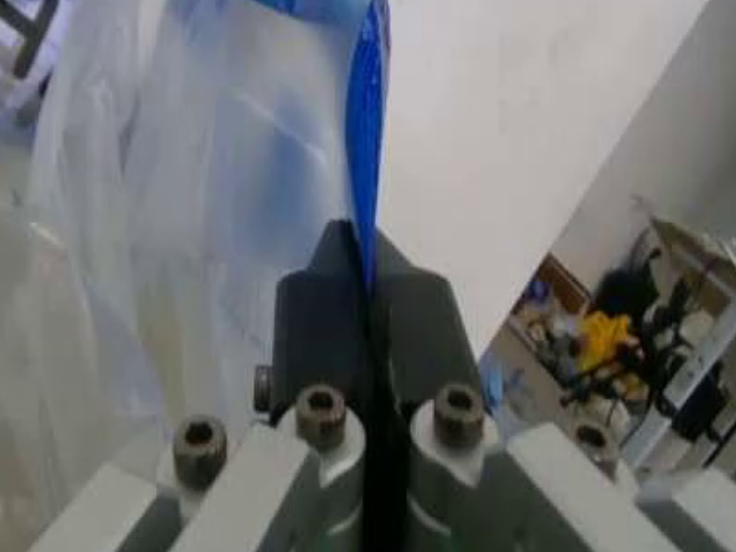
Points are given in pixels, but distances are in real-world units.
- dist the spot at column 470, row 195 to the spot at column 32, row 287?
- 38 cm
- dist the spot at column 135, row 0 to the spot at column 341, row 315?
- 17 cm
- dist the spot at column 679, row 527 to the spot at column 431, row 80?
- 38 cm
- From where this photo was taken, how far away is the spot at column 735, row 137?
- 450 cm
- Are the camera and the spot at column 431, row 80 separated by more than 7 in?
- Yes
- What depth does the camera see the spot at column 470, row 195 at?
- 53 cm
